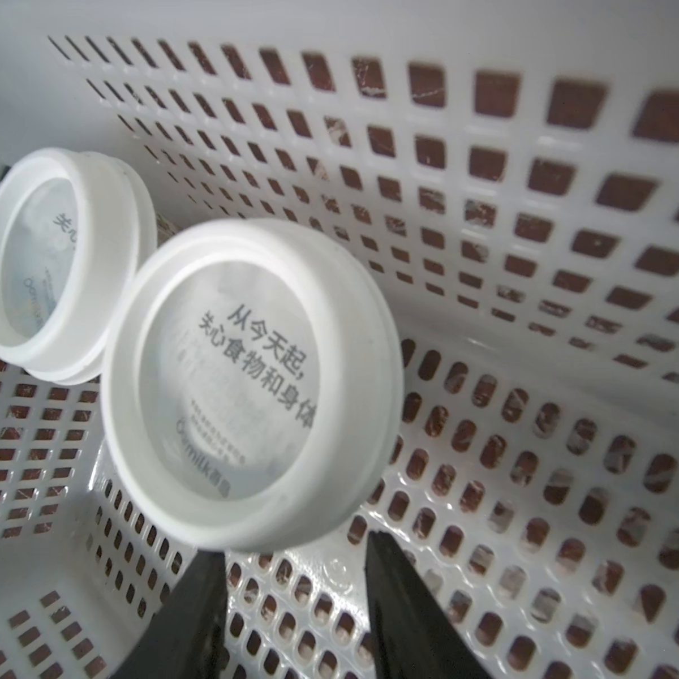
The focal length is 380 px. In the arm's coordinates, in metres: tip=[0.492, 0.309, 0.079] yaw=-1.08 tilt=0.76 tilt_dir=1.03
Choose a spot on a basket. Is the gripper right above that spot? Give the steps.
Basket: at (576, 171)
Spot straight below the gripper: (358, 504)
Gap right in the image: about 0.060 m
Gap up in the image: about 0.069 m
Image right, in the arm's axes = (cos(yaw), sin(yaw)) = (cos(-1.08), sin(-1.08)) = (0.471, -0.882)
Image up, in the arm's axes = (-sin(yaw), cos(yaw)) = (0.882, 0.471)
Move = gap right * image right + gap up * image up = 0.060 * (0.471, -0.882) + 0.069 * (0.882, 0.471) = (0.089, -0.020) m
New position = tip + move = (0.492, 0.309) + (0.089, -0.020) = (0.581, 0.289) m
Length of the move = sqrt(0.089^2 + (-0.020)^2) = 0.091 m
Lined up (within 0.02 m)? 0.091 >= 0.02, so no
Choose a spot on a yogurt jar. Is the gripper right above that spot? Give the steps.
Yogurt jar: at (255, 387)
Spot straight below the gripper: (358, 504)
Gap right in the image: about 0.002 m
Gap up in the image: about 0.036 m
Image right, in the arm's axes = (cos(yaw), sin(yaw)) = (cos(-1.08), sin(-1.08)) = (0.471, -0.882)
Image up, in the arm's axes = (-sin(yaw), cos(yaw)) = (0.882, 0.471)
Move = gap right * image right + gap up * image up = 0.002 * (0.471, -0.882) + 0.036 * (0.882, 0.471) = (0.033, 0.015) m
New position = tip + move = (0.492, 0.309) + (0.033, 0.015) = (0.525, 0.324) m
Length of the move = sqrt(0.033^2 + 0.015^2) = 0.036 m
Lined up (within 0.02 m)? 0.036 >= 0.02, so no
